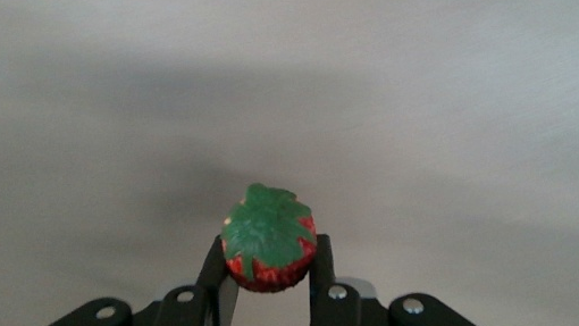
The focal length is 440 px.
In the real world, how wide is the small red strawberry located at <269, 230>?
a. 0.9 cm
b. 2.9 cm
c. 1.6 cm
b
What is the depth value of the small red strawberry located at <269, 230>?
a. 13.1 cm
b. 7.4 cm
a
